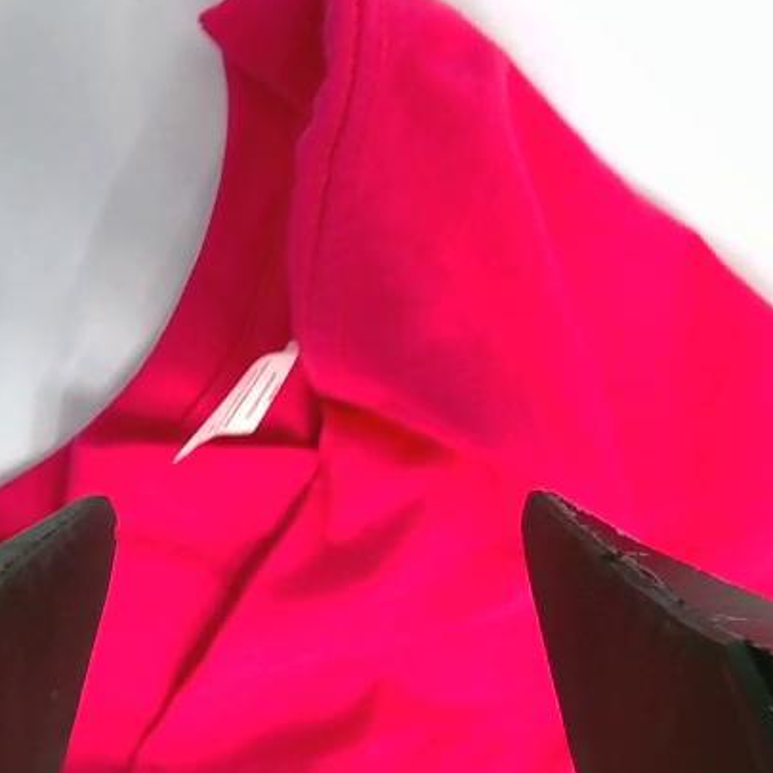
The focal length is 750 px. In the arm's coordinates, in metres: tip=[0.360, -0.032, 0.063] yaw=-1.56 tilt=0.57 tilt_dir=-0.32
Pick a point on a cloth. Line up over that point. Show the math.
Cloth: at (321, 695)
Spot straight below the gripper: (282, 433)
Offset right in the image ≈ 0.010 m
Offset up in the image ≈ -0.086 m
Image right, in the arm's axes = (cos(yaw), sin(yaw)) = (cos(-1.56), sin(-1.56)) = (0.011, -1.000)
Image up, in the arm's axes = (-sin(yaw), cos(yaw)) = (1.000, 0.011)
Move = offset right · image right + offset up · image up = 0.010 · (0.011, -1.000) + (-0.086) · (1.000, 0.011) = (-0.086, -0.011) m
Target = tip + move = (0.360, -0.032) + (-0.086, -0.011) = (0.274, -0.043) m
Length of the move = √((-0.086)² + (-0.011)²) = 0.087 m
Lined up already (within 0.02 m)? 0.087 ≥ 0.02, so no
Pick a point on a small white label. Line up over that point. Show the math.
Small white label: at (235, 418)
Spot straight below the gripper: (282, 433)
Offset right in the image ≈ -0.012 m
Offset up in the image ≈ 0.005 m
Image right, in the arm's axes = (cos(yaw), sin(yaw)) = (cos(-1.56), sin(-1.56)) = (0.011, -1.000)
Image up, in the arm's axes = (-sin(yaw), cos(yaw)) = (1.000, 0.011)
Move = offset right · image right + offset up · image up = -0.012 · (0.011, -1.000) + 0.005 · (1.000, 0.011) = (0.005, 0.012) m
Target = tip + move = (0.360, -0.032) + (0.005, 0.012) = (0.365, -0.020) m
Length of the move = √(0.005² + 0.012²) = 0.013 m
Lined up already (within 0.02 m)? 0.013 < 0.02, so yes
